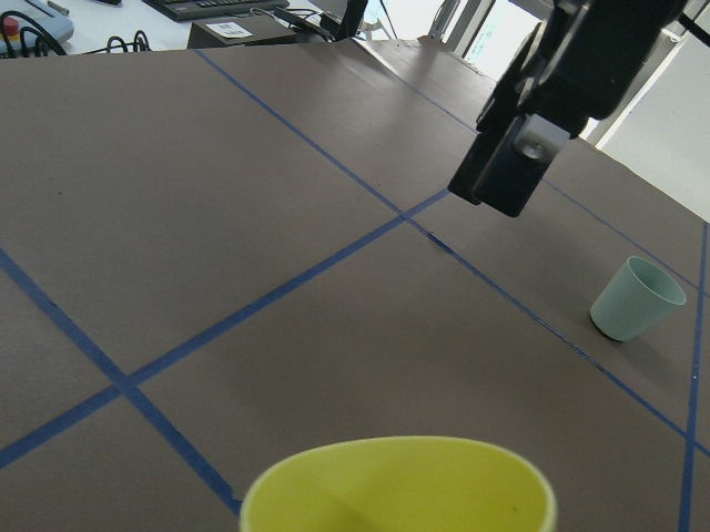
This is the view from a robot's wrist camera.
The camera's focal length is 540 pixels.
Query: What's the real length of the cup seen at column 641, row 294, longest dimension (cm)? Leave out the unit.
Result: 9.8
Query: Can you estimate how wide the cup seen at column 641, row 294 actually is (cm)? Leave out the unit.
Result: 6.6
